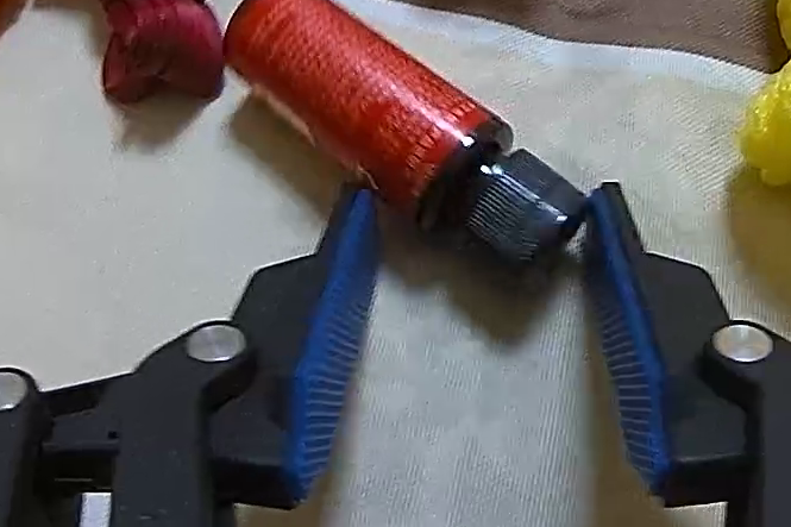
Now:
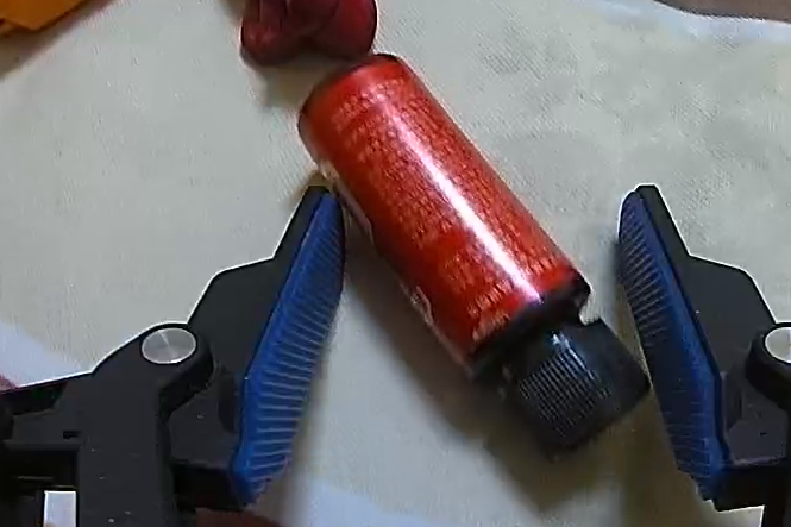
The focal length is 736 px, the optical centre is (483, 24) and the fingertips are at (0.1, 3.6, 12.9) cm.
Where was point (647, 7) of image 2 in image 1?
[503, 35]
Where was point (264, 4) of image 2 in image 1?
[115, 45]
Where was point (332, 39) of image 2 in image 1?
[179, 79]
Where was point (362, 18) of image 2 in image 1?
[209, 56]
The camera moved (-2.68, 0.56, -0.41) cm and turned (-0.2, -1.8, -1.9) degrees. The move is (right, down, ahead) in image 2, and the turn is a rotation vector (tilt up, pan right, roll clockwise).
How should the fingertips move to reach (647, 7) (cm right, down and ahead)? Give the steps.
Same point in image 1: (503, 35)
Lens distortion: small
Corrected for the turn = (503, 35) rotated by (0.2, 1.8, 1.9) degrees = (526, 33)
Shift in x = 526 - 647 = -121 px
Pixels from centre = 526 - 483 = 43 px
Depth = (focal length · move right - pixels from centre · move ahead) / shift = (736 · (-2.68) - 43 · (-0.41)) / (-121) = (-1972.48 - (-17.63)) / (-121) = -1954.85 / (-121) = 16.2 cm
Right of the camera = (x - centre x) · depth / focal length = (647 - 483) · 16.2 / 736 = 3.6 cm
Down from the camera = (y - centre y) · depth / focal length = (7 - 24) · 16.2 / 736 = -0.4 cm
From the fingertips = (right, down, depth) - fingertips = (3.6, -0.4, 16.2) - (0.1, 3.6, 12.9) = (3.5, -4.0, 3.3) cm
Between the fingers? no
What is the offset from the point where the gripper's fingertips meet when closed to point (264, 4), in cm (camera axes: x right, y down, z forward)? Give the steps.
Same point in image 1: (115, 45)
Lens distortion: too large to triangulate
Depth by eye ≈ 14.5 cm
Right of the camera ≈ -4.5 cm
Down from the camera ≈ -0.4 cm
From the fingertips = (right, down, depth) - fingertips = (-4.5, -0.4, 14.5) - (0.1, 3.6, 12.9) = (-4.6, -4.0, 1.6) cm
Between the fingers? no
